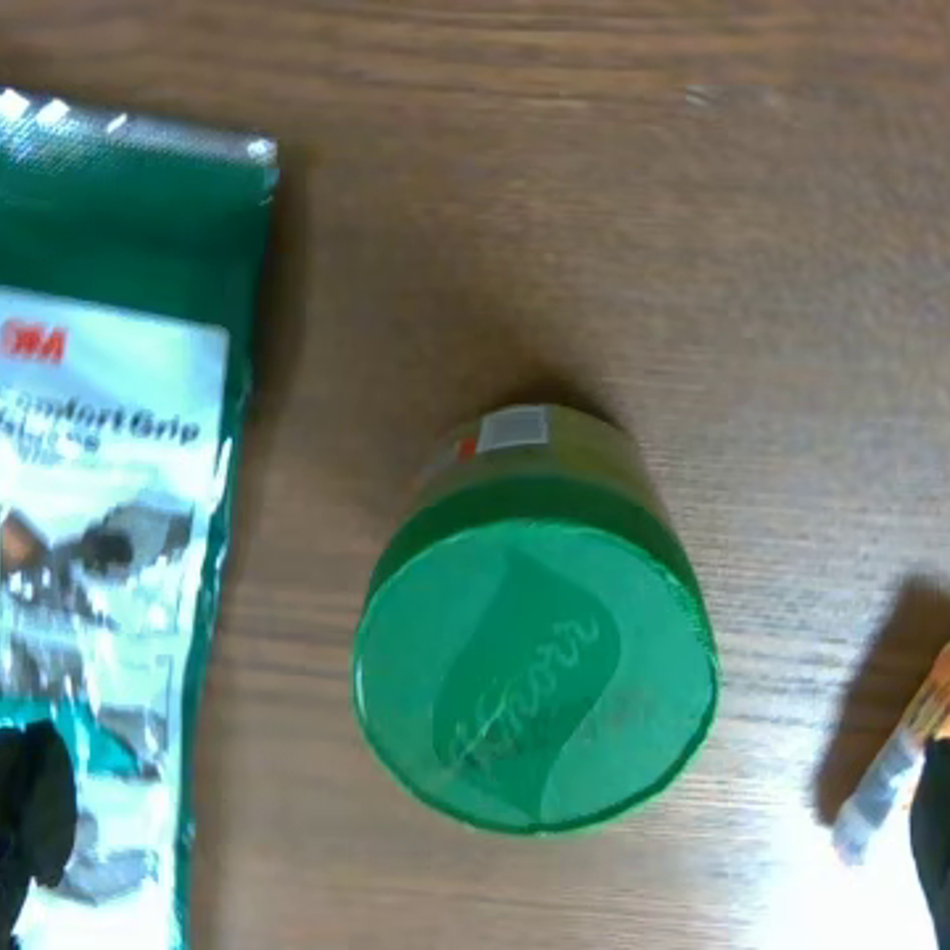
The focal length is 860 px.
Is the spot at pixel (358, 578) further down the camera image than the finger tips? No.
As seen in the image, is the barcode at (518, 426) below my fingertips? No.
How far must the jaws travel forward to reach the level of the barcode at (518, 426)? Along where the gripper points, the separation between its tips and the barcode at (518, 426) is 11.1 centimetres.
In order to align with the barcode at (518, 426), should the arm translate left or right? With the gripper as reference, the barcode at (518, 426) sits to the right.
